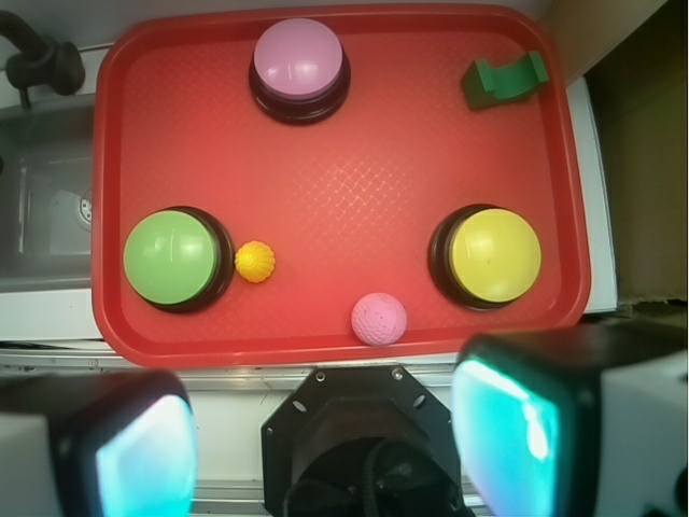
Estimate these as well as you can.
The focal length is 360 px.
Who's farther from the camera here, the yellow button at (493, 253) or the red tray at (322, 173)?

The red tray is farther.

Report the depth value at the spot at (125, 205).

That's 0.299 meters.

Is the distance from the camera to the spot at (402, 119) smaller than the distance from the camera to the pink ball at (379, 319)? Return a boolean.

false

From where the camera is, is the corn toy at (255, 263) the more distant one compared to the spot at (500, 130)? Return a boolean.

false

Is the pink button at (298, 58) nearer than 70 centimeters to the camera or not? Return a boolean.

true

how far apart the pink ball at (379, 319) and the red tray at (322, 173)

0.133 meters

